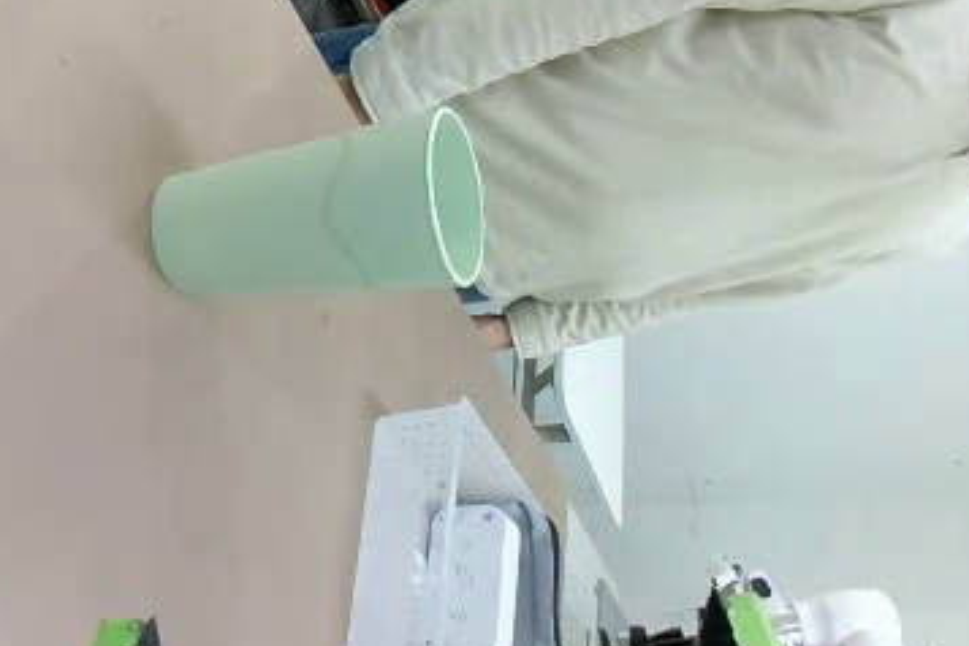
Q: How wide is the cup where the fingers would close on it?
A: 72 millimetres
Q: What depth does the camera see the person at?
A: 826 millimetres
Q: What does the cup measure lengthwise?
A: 173 millimetres
